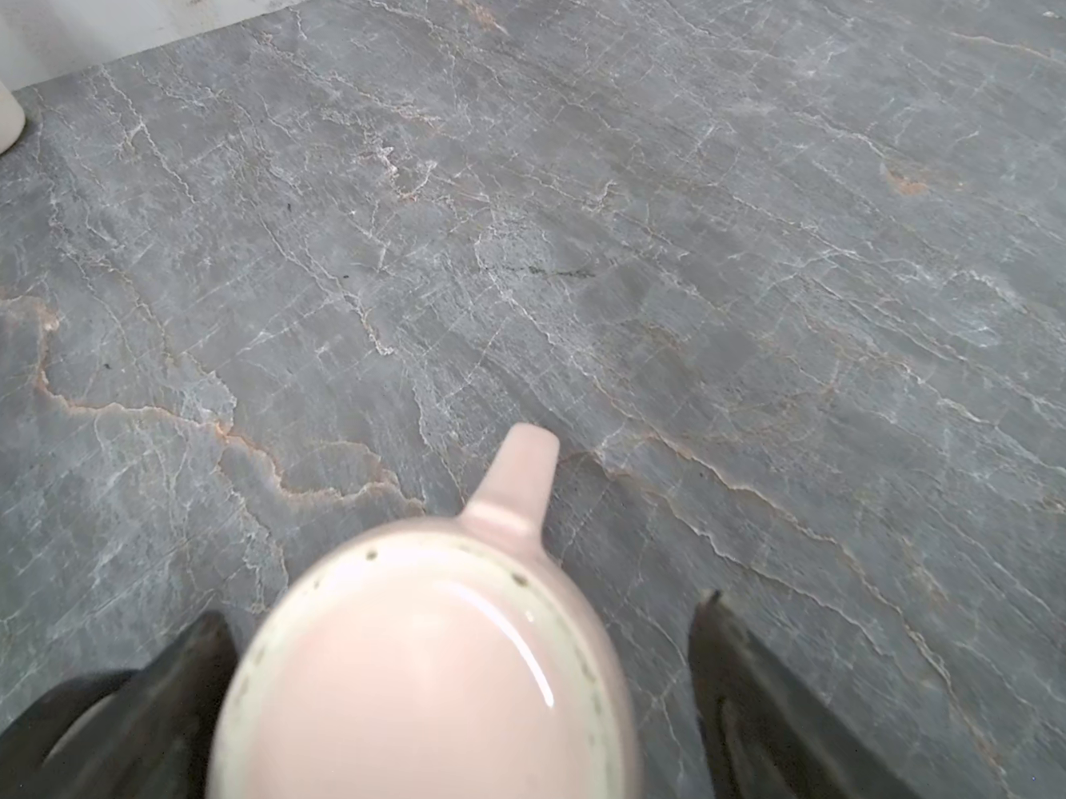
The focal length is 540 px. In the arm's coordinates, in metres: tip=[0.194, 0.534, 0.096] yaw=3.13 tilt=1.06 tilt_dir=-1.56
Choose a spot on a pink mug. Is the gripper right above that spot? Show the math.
Pink mug: at (419, 702)
Spot straight below the gripper: (452, 642)
Error right in the picture ≈ -0.003 m
Error up in the picture ≈ -0.009 m
Picture right, in the arm's axes = (cos(yaw), sin(yaw)) = (cos(3.13), sin(3.13)) = (-1.000, 0.012)
Picture up, in the arm's axes = (-sin(yaw), cos(yaw)) = (-0.012, -1.000)
Move = error right * picture right + error up * picture up = -0.003 * (-1.000, 0.012) + (-0.009) * (-0.012, -1.000) = (0.003, 0.009) m
New position = tip + move = (0.194, 0.534) + (0.003, 0.009) = (0.197, 0.543) m
Distance to move = sqrt(0.003^2 + 0.009^2) = 0.009 m
Lined up (within 0.02 m)? 0.009 < 0.02, so yes
